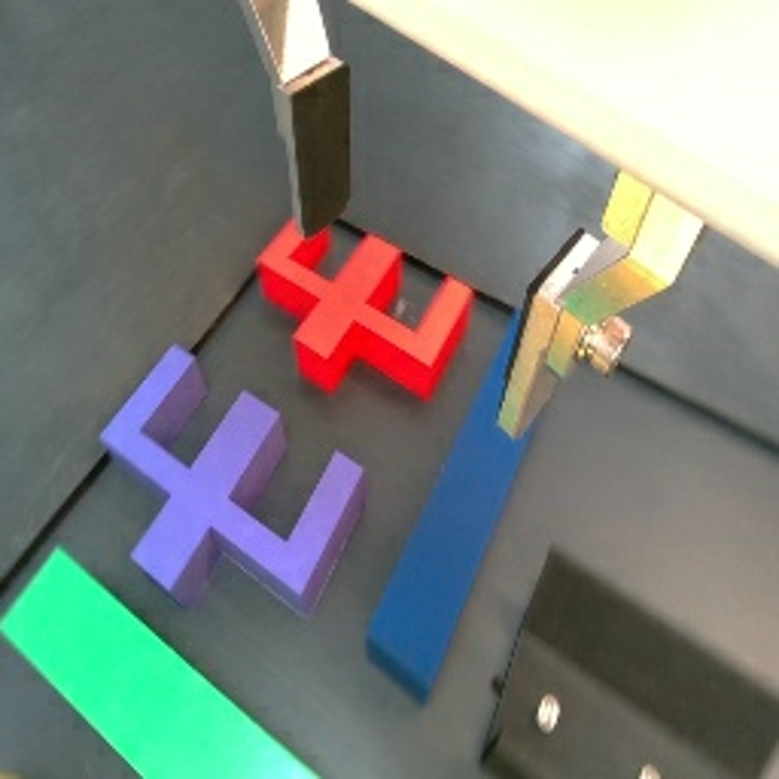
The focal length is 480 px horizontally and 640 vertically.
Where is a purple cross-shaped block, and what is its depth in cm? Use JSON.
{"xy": [205, 518], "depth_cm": 27.3}
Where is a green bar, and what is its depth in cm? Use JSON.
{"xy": [156, 710], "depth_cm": 22.1}
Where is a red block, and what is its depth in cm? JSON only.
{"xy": [345, 317], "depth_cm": 34.5}
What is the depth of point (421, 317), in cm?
38.5
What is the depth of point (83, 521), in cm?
30.5
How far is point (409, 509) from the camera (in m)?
0.308
